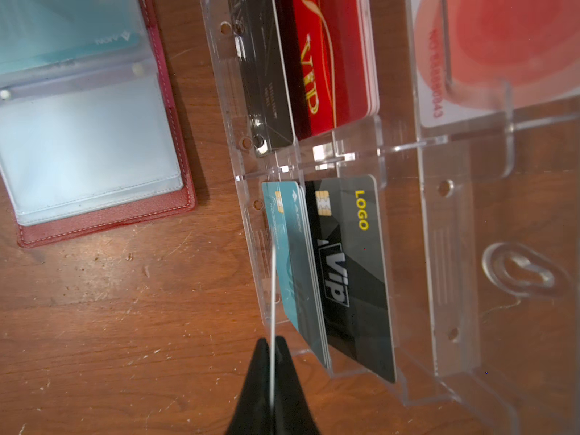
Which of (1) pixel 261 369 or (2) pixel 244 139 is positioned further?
(2) pixel 244 139

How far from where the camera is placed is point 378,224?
3.76 inches

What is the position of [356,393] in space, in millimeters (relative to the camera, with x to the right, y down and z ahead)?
(50, 126, 194)

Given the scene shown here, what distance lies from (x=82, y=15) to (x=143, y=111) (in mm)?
52

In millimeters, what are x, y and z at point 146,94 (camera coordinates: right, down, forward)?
(-80, -64, 128)

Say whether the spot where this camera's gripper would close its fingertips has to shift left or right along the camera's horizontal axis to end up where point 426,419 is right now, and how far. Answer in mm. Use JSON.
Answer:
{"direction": "right", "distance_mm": 117}

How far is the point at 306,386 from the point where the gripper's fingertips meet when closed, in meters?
0.115

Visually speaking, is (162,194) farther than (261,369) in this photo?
Yes

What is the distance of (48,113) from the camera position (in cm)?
12.0

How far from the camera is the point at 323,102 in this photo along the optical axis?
102mm

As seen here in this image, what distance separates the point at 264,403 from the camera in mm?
65

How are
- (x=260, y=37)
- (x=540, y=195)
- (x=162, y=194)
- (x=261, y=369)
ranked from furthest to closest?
(x=540, y=195) → (x=162, y=194) → (x=260, y=37) → (x=261, y=369)

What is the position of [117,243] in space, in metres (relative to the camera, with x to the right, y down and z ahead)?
(-0.109, 0.015, 0.145)

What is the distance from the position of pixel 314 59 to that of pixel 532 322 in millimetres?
254

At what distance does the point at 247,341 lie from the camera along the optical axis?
0.172 metres

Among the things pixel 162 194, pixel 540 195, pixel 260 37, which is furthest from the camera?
pixel 540 195

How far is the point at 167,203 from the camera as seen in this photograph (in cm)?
13.9

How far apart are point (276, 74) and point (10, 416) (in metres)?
0.263

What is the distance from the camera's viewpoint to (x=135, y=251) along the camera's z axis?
148 millimetres

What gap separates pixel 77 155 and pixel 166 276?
83mm

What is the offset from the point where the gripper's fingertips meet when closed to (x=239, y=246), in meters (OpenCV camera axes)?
(-0.025, -0.031, 0.065)

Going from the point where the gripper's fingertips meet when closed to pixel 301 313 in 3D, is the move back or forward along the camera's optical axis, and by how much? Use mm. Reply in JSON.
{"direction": "forward", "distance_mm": 32}

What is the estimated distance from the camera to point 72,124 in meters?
0.123

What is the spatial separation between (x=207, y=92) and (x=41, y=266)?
0.469ft

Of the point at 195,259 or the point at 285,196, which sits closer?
the point at 285,196

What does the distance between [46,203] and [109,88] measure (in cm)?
7.0

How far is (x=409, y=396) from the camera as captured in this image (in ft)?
0.667
